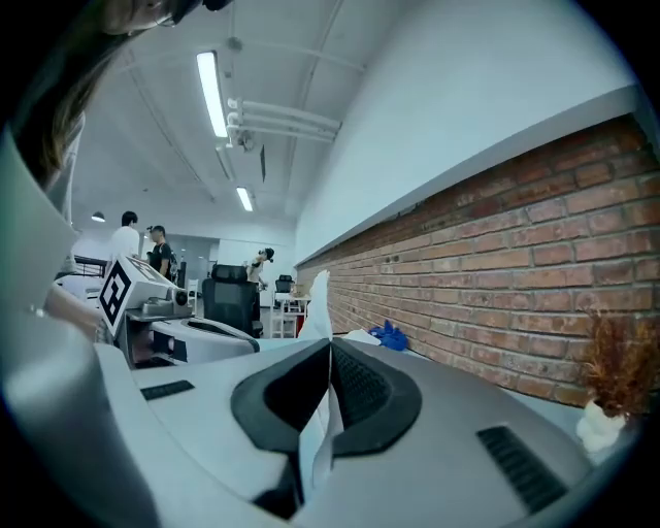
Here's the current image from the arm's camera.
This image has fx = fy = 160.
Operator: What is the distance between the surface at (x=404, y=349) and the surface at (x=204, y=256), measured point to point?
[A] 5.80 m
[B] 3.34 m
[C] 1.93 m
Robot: A
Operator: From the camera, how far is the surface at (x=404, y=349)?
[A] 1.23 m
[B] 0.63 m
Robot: B
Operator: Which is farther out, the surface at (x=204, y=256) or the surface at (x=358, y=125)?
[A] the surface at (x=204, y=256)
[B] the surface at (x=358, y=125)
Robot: A
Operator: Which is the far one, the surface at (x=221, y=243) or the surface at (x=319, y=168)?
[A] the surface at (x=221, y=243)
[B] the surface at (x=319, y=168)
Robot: A
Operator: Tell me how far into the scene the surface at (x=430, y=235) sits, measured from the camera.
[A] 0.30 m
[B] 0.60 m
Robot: B
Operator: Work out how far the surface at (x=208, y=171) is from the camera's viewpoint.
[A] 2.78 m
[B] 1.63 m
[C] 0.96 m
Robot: A
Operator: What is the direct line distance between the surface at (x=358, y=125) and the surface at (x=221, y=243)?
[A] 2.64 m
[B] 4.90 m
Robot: B
